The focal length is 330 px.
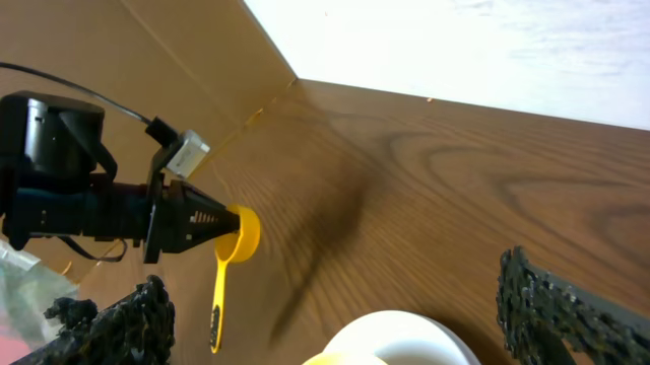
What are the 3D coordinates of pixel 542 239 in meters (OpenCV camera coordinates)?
(0.195, 0.053, 0.288)

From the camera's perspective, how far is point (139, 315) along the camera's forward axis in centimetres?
8.3

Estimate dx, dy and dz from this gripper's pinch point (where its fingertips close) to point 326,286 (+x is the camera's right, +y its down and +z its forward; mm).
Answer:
(6, 91, 294)

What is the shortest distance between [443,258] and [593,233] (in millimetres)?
124

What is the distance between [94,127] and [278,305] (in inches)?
10.98

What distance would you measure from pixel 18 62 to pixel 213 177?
45.1 centimetres

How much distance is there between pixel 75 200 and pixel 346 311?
0.929ft

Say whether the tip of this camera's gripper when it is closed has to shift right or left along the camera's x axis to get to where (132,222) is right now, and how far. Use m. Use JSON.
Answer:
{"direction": "left", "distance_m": 0.185}

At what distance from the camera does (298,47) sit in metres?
0.784

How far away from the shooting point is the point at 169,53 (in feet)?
2.577

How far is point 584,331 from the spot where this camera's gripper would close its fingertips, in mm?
60

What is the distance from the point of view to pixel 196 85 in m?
0.836

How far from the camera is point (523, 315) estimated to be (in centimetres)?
7.8

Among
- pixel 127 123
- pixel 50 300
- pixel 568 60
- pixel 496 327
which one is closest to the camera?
pixel 496 327

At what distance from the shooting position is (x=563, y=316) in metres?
0.069

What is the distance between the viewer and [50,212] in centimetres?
28.7

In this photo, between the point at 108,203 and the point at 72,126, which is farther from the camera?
the point at 108,203

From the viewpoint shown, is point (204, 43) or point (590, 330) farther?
point (204, 43)

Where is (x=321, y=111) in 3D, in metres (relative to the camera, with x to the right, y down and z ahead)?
(-0.001, -0.151, 0.716)

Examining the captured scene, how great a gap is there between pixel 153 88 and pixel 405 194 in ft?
2.238

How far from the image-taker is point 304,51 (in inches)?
30.42

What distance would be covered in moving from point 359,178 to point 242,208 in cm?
19.2

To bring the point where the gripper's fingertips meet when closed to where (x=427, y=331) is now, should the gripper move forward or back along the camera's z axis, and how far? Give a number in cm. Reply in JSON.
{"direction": "forward", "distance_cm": 16.0}

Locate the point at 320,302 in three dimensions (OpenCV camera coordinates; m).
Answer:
(-0.002, 0.141, 0.378)

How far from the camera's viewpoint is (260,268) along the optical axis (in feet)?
1.572

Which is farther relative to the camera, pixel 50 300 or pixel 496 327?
pixel 50 300

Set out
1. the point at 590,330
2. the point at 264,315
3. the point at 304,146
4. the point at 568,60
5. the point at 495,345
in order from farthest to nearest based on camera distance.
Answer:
the point at 304,146 → the point at 264,315 → the point at 568,60 → the point at 495,345 → the point at 590,330
